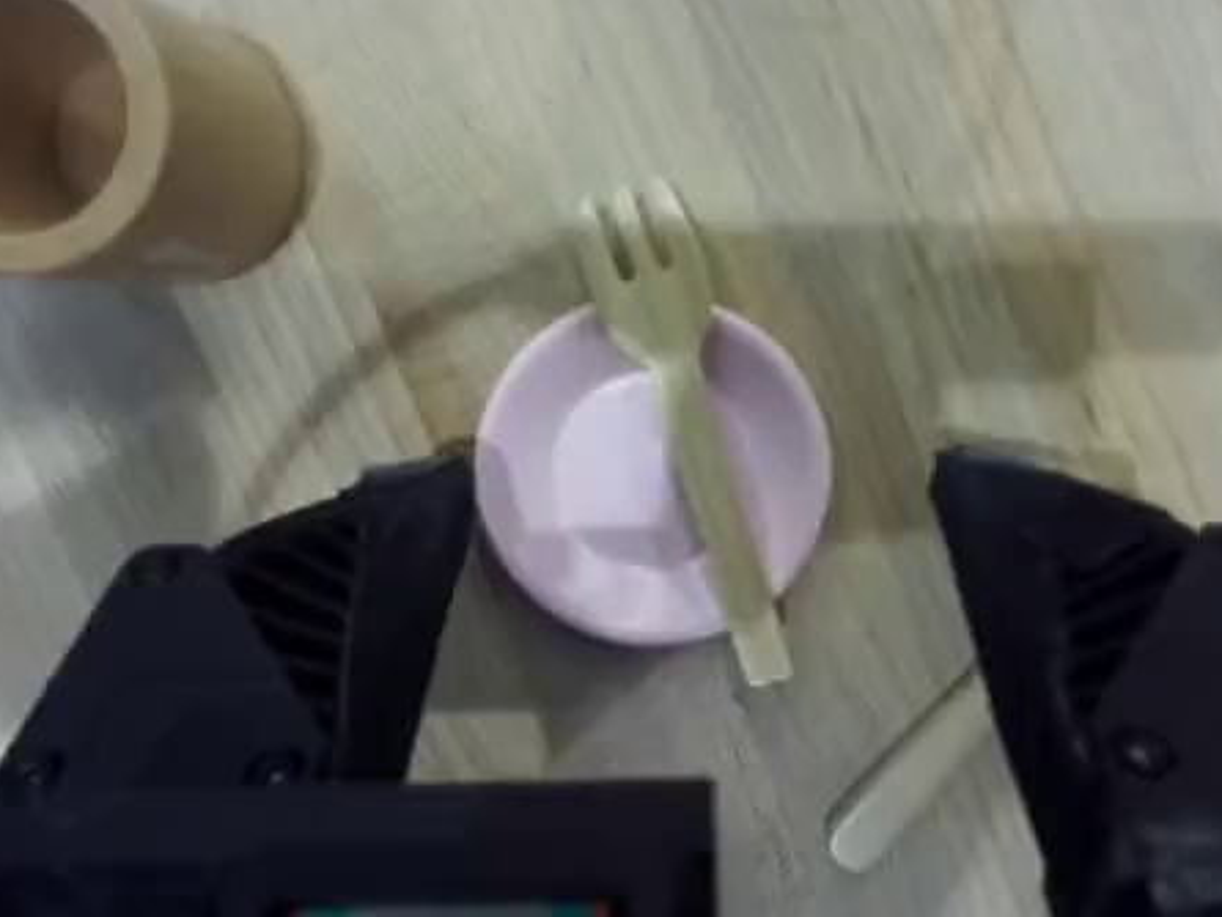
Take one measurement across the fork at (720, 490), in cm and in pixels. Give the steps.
True size: about 11.2 cm
Edges: (620, 190), (783, 680)
Size in pixels = sqrt((783 - 620)^2 + (680 - 190)^2) = 516 px
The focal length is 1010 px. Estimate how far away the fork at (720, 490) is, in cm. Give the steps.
Distance = focal length * true size / size in pixels = 1010 * 11.2 / 516 = 21.9 cm
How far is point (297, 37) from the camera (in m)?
0.228
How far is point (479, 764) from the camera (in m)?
0.243
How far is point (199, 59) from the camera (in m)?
0.188
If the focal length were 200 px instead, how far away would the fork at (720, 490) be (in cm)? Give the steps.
Distance = focal length * true size / size in pixels = 200 * 11.2 / 516 = 4.3 cm
